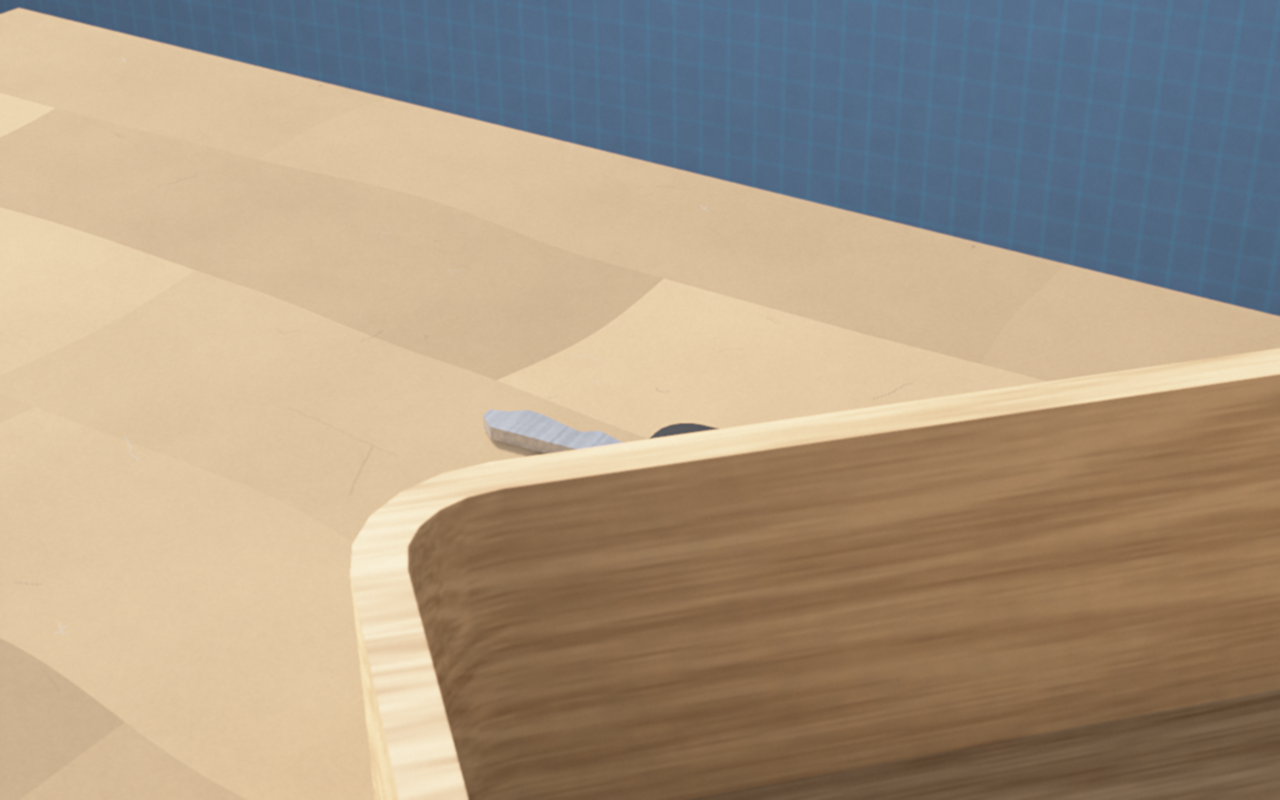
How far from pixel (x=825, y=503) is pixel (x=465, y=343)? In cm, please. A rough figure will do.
Approx. 14 cm
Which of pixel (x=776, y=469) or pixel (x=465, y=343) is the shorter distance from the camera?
Pixel (x=776, y=469)
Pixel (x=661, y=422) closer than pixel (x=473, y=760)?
No
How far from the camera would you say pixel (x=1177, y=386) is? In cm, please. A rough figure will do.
Approx. 22 cm
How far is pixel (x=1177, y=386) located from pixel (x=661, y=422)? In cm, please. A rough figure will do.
Approx. 11 cm
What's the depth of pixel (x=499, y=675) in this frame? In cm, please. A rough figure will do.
Approx. 22 cm
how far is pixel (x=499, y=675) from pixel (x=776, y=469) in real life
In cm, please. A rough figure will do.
Approx. 4 cm
